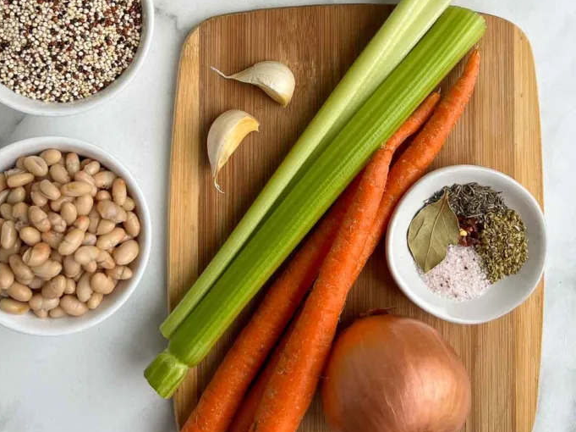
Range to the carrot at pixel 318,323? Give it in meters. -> 0.658 meters
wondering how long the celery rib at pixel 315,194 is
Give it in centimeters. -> 26.8 centimeters
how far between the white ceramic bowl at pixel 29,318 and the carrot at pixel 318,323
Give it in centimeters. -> 15.6 centimeters
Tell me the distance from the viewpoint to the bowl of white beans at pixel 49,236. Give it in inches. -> 25.6 inches
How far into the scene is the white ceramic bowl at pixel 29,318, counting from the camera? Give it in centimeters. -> 65.5 centimeters
